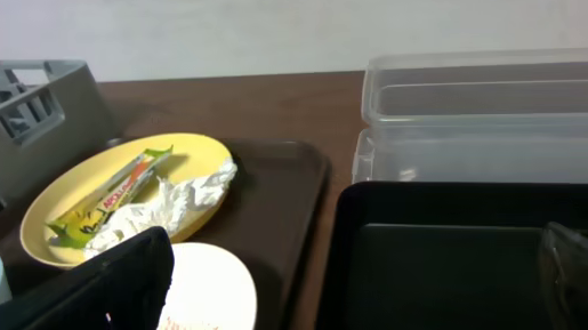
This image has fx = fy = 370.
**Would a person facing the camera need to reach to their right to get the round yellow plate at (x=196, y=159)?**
yes

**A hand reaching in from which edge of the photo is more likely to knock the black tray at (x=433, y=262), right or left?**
right

